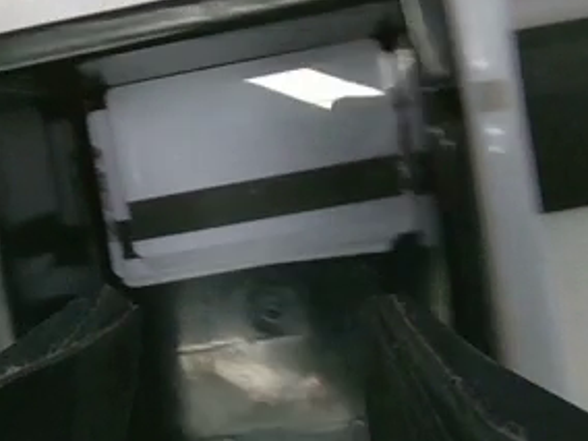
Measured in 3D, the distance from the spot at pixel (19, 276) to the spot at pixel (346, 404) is 4.5 inches.
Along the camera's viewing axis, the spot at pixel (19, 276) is 8.0 inches out.
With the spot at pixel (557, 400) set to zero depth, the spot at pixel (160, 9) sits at 3.7 inches.
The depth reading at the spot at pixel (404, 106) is 9.8 inches.
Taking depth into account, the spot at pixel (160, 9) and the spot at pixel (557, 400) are 5.1 inches apart.
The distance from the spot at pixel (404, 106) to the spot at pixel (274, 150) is 1.7 inches.
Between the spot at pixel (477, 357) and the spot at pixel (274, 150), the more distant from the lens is the spot at pixel (274, 150).
